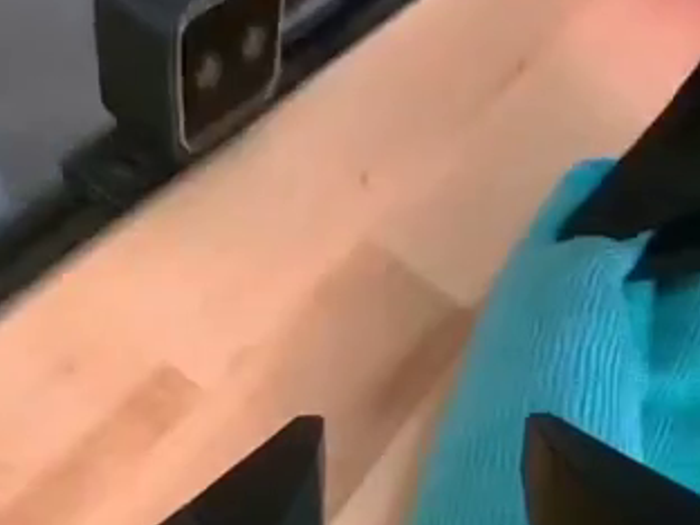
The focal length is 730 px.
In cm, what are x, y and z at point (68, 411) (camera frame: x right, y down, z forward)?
(-6.5, 3.5, 16.7)

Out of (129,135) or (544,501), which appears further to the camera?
(129,135)

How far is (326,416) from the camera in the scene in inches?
7.11

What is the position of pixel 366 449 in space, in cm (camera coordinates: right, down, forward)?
(0.4, 4.7, 17.8)

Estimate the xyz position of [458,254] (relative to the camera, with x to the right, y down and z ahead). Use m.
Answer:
(0.033, -0.002, 0.222)

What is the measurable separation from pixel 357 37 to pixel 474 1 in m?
0.061

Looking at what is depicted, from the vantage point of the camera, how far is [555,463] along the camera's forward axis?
8.7 cm

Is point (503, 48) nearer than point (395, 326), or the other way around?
point (395, 326)

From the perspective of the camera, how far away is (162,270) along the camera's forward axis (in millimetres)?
195

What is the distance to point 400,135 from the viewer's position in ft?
0.808

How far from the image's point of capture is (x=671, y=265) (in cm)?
19.7

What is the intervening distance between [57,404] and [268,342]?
53 millimetres

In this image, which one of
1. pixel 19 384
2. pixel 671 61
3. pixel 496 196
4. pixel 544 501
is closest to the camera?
pixel 544 501

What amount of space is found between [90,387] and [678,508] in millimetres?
139

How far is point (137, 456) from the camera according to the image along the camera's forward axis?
16.4 cm

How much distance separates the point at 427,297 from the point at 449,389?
0.098 ft

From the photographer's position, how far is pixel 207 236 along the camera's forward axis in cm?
20.5

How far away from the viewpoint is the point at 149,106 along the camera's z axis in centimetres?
19.0

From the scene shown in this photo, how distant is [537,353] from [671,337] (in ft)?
0.163

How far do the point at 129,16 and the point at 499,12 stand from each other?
0.173 meters

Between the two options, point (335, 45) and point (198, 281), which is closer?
point (198, 281)

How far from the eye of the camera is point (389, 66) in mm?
266

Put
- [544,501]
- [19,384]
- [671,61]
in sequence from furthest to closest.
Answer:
1. [671,61]
2. [19,384]
3. [544,501]
